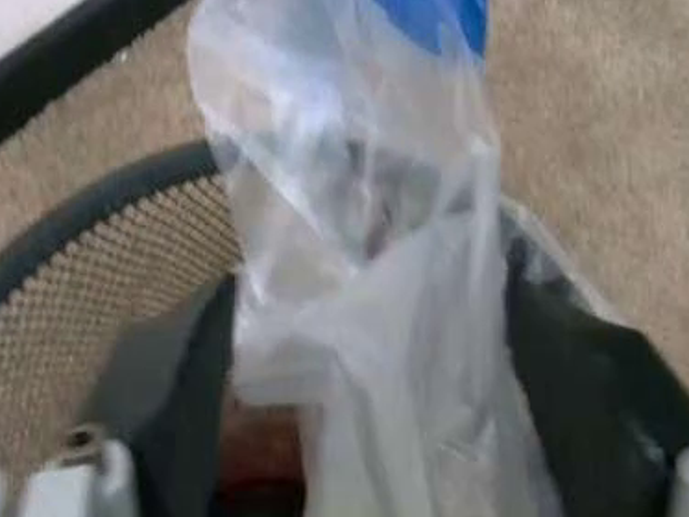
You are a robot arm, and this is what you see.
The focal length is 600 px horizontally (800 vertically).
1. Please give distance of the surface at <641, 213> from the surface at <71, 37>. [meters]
roughly 0.480 meters
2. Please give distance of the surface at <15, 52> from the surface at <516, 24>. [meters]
roughly 0.432 meters
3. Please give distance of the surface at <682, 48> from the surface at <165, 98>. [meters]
roughly 0.486 meters
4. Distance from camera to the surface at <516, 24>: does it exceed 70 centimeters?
no
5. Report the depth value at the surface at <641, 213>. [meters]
roughly 0.530 meters
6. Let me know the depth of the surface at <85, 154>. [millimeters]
roughly 475 millimeters
